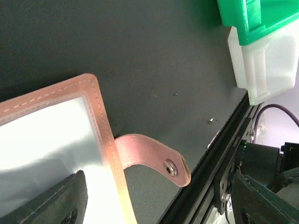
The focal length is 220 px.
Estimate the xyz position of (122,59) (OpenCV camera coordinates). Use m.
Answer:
(-0.015, -0.030, 0.125)

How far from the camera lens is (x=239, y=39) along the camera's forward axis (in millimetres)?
226

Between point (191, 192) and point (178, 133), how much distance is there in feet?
0.31

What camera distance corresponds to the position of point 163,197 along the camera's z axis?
181mm

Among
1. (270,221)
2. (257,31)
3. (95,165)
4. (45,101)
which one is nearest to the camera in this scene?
(270,221)

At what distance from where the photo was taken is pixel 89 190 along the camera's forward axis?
11.3 centimetres

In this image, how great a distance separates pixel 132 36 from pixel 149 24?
0.02 metres

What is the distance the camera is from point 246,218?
3.15 inches

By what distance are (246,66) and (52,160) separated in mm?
238

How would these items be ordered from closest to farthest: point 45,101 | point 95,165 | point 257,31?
point 45,101
point 95,165
point 257,31

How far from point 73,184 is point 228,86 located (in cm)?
26.2

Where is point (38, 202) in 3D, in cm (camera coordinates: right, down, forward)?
(-3.4, 2.8, 6.7)

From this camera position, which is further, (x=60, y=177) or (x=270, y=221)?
(x=60, y=177)

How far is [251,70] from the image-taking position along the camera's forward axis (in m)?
0.26

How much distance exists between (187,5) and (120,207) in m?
0.16

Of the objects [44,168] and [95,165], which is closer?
[44,168]

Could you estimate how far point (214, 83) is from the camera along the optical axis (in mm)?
248

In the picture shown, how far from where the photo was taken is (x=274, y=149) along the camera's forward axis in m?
0.32

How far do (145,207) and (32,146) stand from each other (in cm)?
10.4

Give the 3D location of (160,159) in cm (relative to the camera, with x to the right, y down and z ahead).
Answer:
(0.6, 2.6, 11.8)

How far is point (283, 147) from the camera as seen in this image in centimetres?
31.5

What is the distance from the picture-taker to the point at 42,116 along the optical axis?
87mm

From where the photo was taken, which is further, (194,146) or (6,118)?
(194,146)
